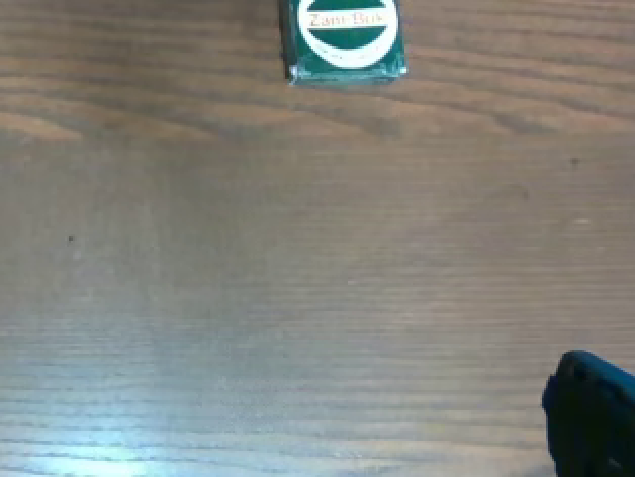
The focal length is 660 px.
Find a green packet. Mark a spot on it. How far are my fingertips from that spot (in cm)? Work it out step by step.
Where the fingertips would meet: pixel (217, 391), depth ≈ 9.5 cm
Green packet: pixel (342, 25), depth ≈ 36.3 cm
Ahead = object depth − fingertip depth = 36.3 − 9.5 = 26.8 cm
Right of the fingertips ≈ 6.6 cm
Down from the fingertips ≈ -10.8 cm
Straight-line distance = √(ahead² + right² + down²) = √(26.8² + 6.6² + (-10.8)²) = 29.6 cm
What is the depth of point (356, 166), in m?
0.375
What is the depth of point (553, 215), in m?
0.382
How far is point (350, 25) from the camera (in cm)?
36.3
